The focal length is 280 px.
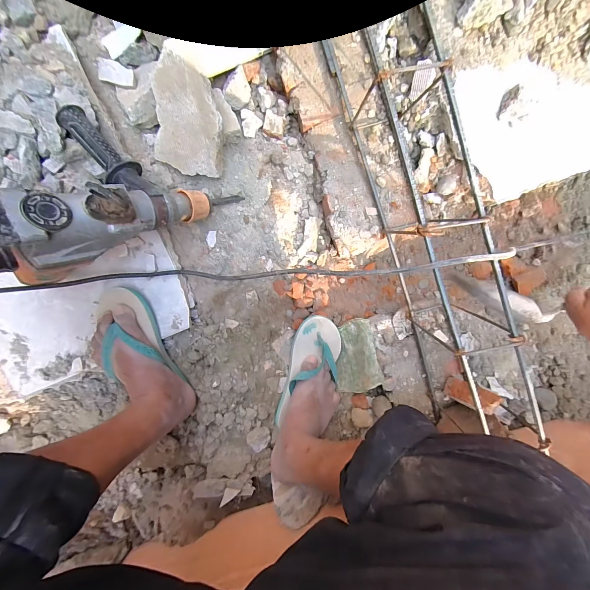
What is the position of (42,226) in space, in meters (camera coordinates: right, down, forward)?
(-0.288, -0.078, 0.323)

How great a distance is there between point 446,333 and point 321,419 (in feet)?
1.05

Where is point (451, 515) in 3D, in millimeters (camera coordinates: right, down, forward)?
(138, 194, 249)

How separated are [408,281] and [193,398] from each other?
1.793 feet

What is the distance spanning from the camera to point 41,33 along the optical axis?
1.545 feet

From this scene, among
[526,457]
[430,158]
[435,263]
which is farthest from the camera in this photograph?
[430,158]

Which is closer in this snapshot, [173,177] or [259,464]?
[173,177]

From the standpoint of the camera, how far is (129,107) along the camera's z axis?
493 mm

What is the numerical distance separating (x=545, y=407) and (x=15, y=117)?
1.15 m

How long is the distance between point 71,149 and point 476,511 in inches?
28.33

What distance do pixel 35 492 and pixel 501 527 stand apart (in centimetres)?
42.0

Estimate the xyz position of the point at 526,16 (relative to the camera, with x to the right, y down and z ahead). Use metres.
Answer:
(0.363, -0.437, 0.444)

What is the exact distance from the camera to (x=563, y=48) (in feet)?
1.53

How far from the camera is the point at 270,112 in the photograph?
573 millimetres

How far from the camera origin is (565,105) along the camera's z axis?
1.604 ft

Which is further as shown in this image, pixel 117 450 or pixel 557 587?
pixel 117 450

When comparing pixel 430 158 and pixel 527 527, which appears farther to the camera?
pixel 430 158

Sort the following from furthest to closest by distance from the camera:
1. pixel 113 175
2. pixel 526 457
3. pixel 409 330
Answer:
pixel 409 330 > pixel 113 175 > pixel 526 457

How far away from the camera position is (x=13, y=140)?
1.541 ft

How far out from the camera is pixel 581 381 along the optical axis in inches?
22.98

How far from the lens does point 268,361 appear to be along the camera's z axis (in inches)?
25.01

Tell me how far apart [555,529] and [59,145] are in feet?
2.44

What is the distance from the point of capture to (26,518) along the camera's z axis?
26.2 centimetres
